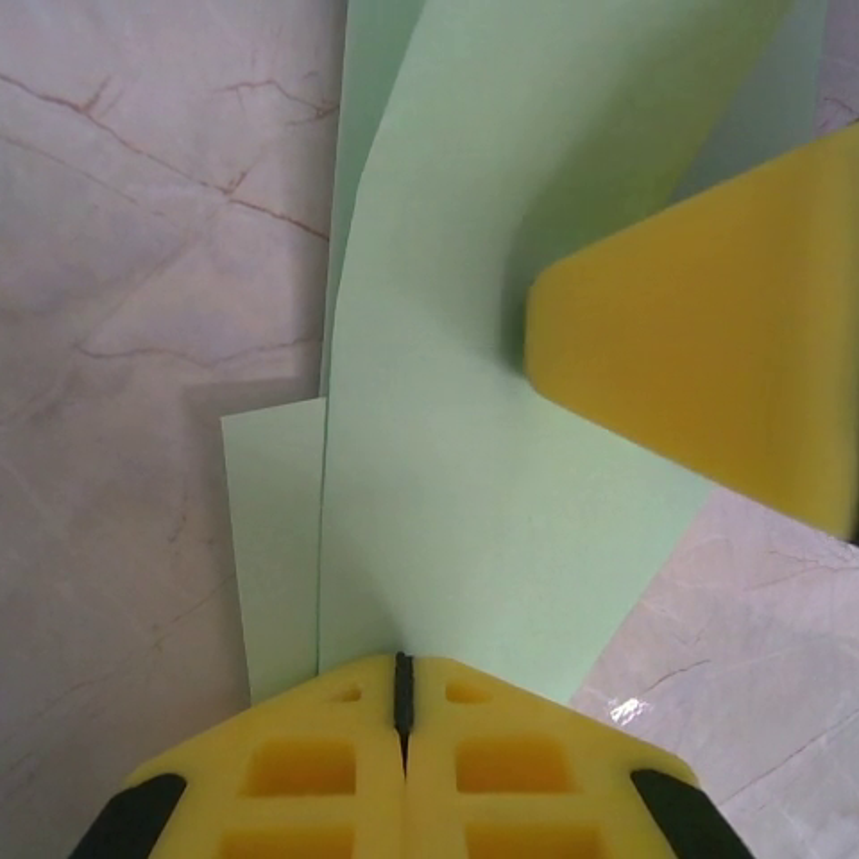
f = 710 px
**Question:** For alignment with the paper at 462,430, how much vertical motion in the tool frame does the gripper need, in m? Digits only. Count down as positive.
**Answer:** -0.032

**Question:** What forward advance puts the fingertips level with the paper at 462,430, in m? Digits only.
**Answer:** 0.014

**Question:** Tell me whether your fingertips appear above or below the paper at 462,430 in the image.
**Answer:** below

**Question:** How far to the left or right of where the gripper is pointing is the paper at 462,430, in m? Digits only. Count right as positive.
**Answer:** 0.008

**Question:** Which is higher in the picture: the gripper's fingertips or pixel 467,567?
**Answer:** pixel 467,567

